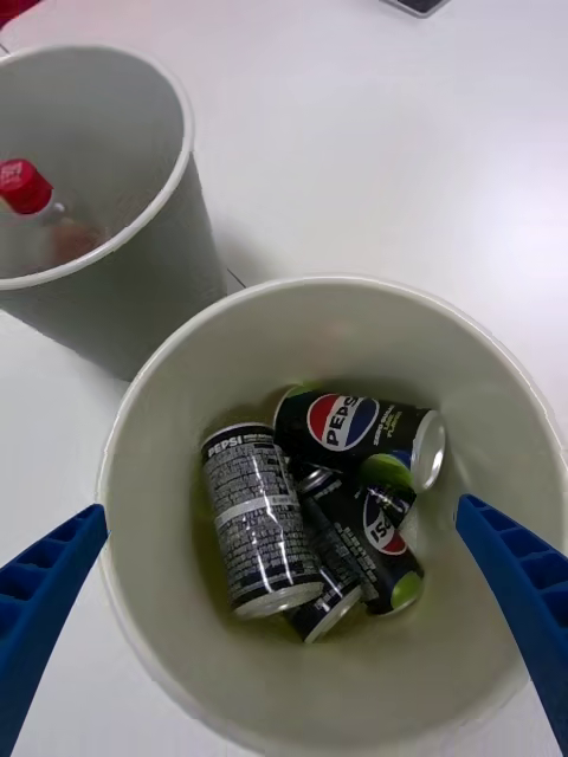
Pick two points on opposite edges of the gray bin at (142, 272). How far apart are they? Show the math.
Real span ≈ 26.6 cm
Edges: (113, 49), (113, 375)
Span in pixels = 375 − 49 = 326 px
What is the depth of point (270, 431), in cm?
30.8
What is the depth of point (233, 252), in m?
0.526
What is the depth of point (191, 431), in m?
0.290
